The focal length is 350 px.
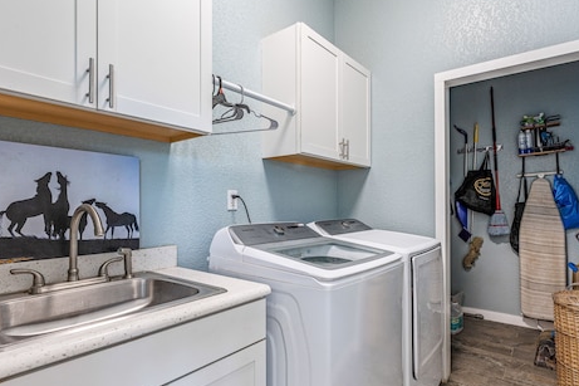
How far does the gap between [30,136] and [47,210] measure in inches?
10.5

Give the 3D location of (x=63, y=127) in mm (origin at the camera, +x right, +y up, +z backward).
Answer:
(-855, 244, -1327)

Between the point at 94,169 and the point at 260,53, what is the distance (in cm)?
126

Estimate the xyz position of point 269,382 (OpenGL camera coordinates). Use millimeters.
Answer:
(-83, -784, -1388)

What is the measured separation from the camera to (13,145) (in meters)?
1.19

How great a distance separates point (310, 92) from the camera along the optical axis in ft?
6.91

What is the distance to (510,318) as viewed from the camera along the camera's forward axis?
3.39 metres

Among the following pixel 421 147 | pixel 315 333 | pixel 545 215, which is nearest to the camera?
pixel 315 333

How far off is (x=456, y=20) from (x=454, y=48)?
18cm

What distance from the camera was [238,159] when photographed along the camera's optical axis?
201 centimetres

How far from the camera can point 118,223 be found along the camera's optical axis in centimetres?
145

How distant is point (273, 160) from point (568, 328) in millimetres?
2102

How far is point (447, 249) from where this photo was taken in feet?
7.59

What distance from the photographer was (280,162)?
232cm

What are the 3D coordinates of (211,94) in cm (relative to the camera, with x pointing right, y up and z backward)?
(-33, 41, -148)

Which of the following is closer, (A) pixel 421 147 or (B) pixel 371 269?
(B) pixel 371 269

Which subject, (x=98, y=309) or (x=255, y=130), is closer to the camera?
(x=98, y=309)

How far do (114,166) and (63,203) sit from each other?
0.80 ft

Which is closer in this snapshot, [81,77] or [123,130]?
[81,77]

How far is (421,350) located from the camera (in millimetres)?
1793

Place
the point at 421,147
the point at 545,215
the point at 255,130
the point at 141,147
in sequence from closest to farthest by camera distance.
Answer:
the point at 141,147
the point at 255,130
the point at 421,147
the point at 545,215

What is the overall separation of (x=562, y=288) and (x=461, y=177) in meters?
1.38

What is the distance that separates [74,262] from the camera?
4.11 ft
